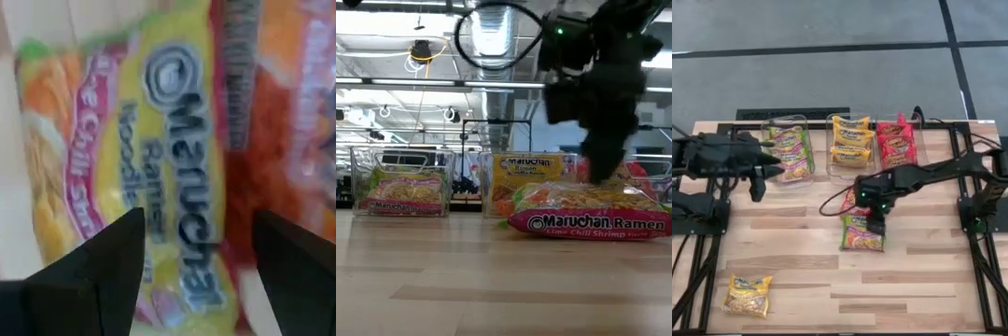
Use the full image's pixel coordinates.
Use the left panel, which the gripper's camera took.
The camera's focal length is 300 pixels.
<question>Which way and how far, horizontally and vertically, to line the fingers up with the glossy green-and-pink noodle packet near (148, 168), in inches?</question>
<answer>0.7in to the left; 0.7in up</answer>
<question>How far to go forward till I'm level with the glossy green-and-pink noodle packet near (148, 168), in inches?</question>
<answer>0.3in</answer>
